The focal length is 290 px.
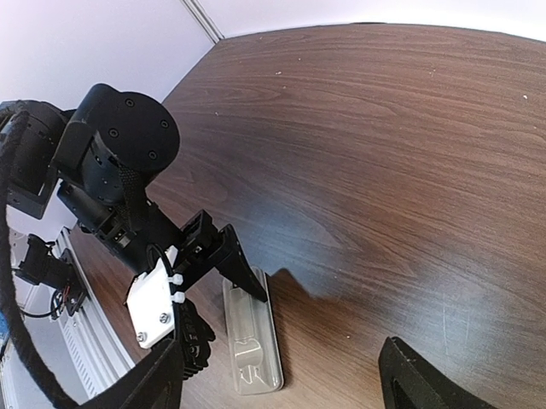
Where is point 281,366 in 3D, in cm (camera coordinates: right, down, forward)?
(0.5, 15.7, 24.7)

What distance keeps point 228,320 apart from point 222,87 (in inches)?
18.83

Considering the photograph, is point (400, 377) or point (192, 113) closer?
point (400, 377)

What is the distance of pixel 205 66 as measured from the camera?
0.696 m

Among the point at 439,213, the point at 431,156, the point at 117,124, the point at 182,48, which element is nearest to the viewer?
the point at 117,124

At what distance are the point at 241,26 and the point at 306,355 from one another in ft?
2.669

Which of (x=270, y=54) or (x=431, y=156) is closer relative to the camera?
(x=431, y=156)

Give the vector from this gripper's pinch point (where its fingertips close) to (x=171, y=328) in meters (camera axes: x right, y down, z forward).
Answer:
(-0.064, 0.020, 0.062)

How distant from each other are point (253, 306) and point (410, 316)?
0.486ft

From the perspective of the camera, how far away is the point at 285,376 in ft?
0.789

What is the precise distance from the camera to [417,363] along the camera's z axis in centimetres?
7.0

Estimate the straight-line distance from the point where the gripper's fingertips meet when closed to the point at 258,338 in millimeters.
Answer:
174

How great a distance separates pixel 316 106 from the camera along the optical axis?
0.408 m

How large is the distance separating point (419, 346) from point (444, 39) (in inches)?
17.57

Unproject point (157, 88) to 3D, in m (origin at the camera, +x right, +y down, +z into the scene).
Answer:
(-0.342, -0.328, 0.737)

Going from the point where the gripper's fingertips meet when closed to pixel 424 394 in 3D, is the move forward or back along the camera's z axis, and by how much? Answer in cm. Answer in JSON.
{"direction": "back", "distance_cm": 3.4}

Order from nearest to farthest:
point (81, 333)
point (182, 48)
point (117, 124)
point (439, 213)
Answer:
point (117, 124) < point (439, 213) < point (81, 333) < point (182, 48)

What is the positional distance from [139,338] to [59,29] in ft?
2.442

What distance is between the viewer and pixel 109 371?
33.1 cm

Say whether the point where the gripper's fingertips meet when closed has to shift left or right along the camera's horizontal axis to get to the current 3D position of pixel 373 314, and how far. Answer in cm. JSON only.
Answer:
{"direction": "right", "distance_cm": 8.4}

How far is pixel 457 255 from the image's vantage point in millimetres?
225

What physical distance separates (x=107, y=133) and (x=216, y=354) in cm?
25.2

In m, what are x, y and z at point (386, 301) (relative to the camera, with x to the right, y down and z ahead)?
(0.098, 0.088, 0.237)

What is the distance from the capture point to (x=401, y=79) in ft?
1.184

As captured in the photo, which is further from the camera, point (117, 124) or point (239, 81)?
point (239, 81)

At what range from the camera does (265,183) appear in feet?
1.231

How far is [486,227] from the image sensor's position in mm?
222
